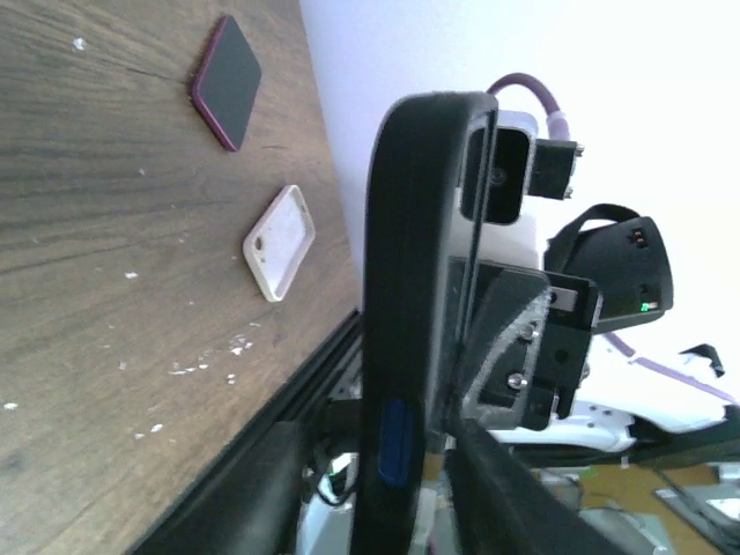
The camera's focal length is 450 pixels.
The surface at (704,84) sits 63.2 centimeters from the camera.
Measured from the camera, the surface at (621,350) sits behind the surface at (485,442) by 28.7 centimeters.
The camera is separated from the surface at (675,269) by 70.2 centimeters.
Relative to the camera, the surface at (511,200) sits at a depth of 18.8 centimeters.
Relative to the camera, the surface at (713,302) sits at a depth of 70.1 centimeters.
